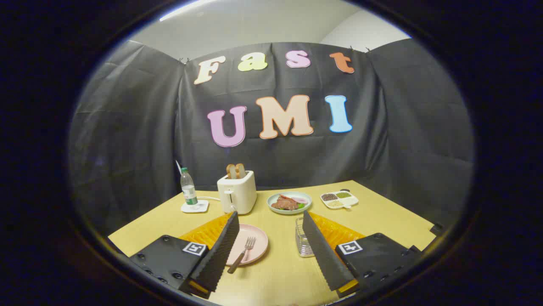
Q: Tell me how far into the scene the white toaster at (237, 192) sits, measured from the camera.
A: The distance between the lens and the white toaster at (237, 192) is 0.520 metres.
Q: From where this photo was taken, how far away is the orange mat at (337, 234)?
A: The camera is separated from the orange mat at (337, 234) by 0.087 metres.
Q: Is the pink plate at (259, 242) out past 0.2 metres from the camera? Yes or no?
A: Yes.
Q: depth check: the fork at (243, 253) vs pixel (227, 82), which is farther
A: Of the fork at (243, 253) and pixel (227, 82), the more distant from the viewpoint is pixel (227, 82).
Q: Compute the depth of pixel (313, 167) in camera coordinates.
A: As far as I can tell, pixel (313, 167) is 0.897 metres from the camera.
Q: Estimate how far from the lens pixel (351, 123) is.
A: Pixel (351, 123) lies at roughly 0.809 metres from the camera.
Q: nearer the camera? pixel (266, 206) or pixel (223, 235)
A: Of pixel (266, 206) and pixel (223, 235), the camera is closer to pixel (223, 235).
